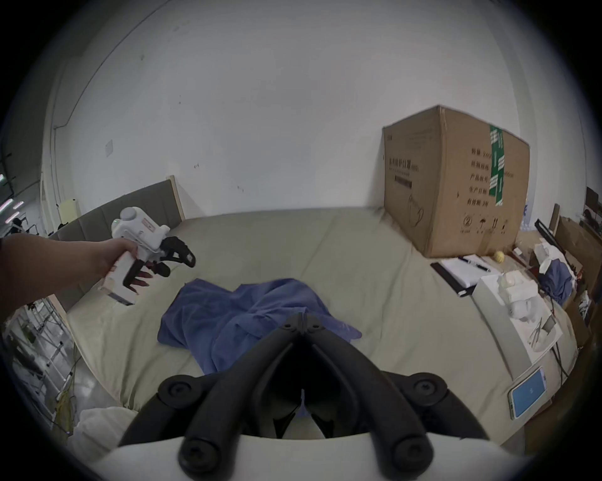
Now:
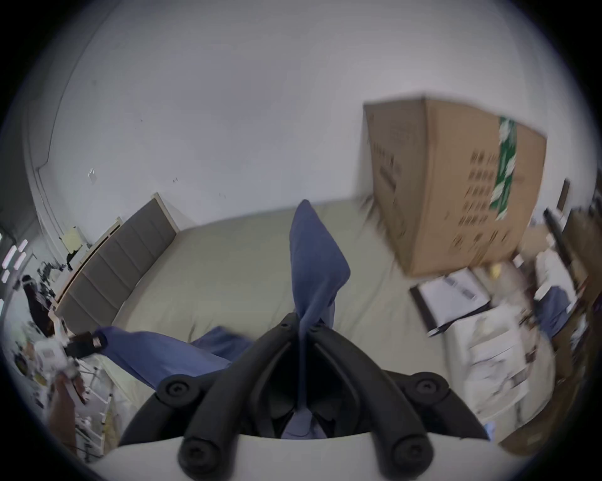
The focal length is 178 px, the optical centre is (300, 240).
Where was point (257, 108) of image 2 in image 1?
[293, 114]
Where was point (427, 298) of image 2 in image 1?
[449, 268]
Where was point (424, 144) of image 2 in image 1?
[439, 136]
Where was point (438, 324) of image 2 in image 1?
[465, 286]
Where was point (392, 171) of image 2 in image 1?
[408, 172]
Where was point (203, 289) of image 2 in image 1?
[213, 260]
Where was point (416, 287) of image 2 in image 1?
[436, 262]
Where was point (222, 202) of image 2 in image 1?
[238, 196]
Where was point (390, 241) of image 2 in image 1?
[405, 235]
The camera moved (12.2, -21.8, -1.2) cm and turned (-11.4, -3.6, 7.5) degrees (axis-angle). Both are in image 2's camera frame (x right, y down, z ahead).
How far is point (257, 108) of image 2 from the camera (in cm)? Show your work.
Match in image 1: (293, 114)
Lens distortion: too large to triangulate
Depth by eye ≈ 72.7 cm
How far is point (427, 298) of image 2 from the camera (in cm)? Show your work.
Match in image 1: (449, 268)
Lens distortion: too large to triangulate
Depth by eye ≈ 41.1 cm
